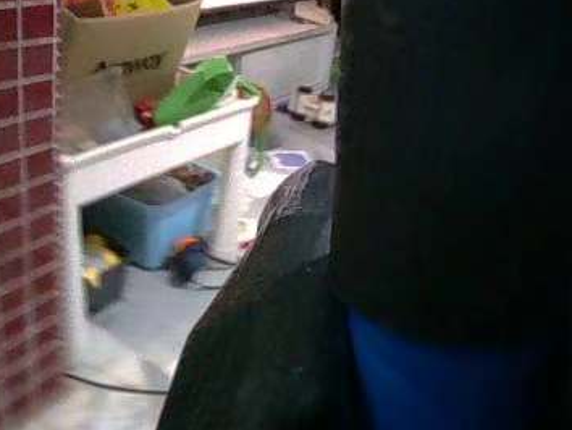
**Depth reading at the surface at [96, 388] in millimeters? Return JSON.**
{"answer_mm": 1164}

**depth from camera for the surface at [39, 54]
I need it in millimeters. Return JSON.**
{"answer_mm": 853}

**Is the separation between the surface at [248, 259] and the camera under 40 millimetres? Return JSON.**
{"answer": false}

